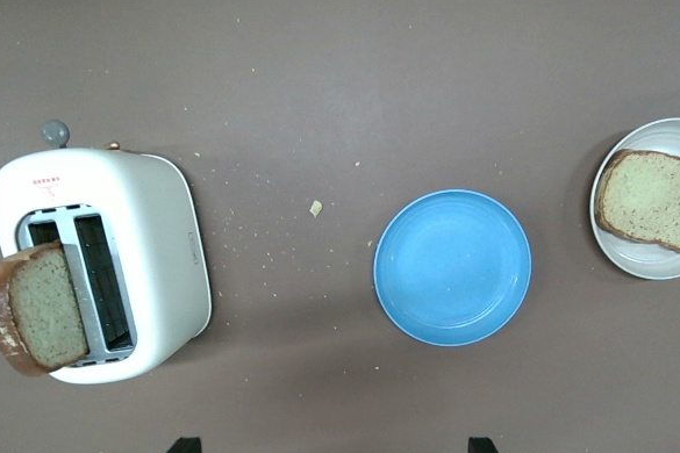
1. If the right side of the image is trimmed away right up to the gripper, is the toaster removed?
no
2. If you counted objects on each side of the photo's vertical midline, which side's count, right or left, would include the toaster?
left
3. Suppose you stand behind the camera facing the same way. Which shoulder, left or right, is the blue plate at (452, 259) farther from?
left
